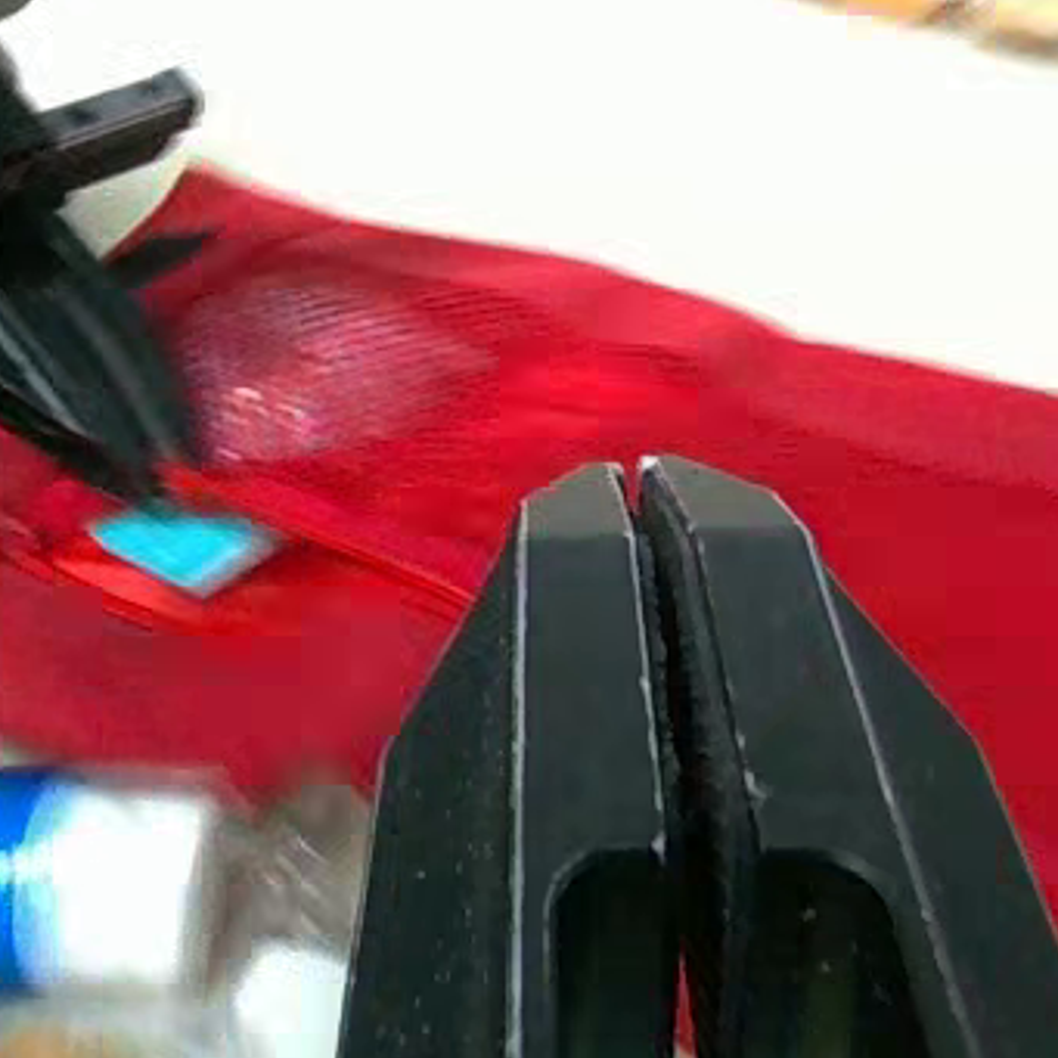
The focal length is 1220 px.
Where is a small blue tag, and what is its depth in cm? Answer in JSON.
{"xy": [181, 547], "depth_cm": 22.1}
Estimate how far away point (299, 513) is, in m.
0.224
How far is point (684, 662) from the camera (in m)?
0.071
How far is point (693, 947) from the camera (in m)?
0.065
